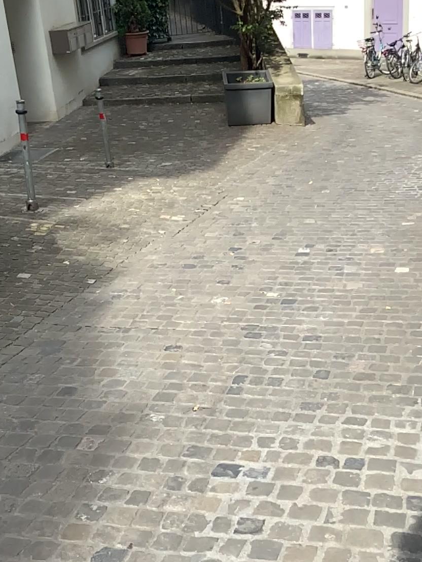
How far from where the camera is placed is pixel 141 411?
3.30 m

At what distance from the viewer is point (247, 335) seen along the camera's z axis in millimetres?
3984

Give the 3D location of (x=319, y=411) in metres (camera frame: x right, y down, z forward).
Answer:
(0.43, 0.51, 3.16)

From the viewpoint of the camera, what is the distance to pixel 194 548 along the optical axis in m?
2.39

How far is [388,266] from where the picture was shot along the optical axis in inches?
190

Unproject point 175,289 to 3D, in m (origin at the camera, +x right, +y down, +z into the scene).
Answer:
(-0.21, 0.05, 4.72)

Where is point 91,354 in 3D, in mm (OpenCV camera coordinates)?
(-570, 352, 3902)

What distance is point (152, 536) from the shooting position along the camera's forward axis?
2462mm

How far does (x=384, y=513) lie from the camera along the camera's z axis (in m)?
2.46

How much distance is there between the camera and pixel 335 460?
2.79m

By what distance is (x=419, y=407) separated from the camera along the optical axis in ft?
10.2

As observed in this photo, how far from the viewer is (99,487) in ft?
9.04
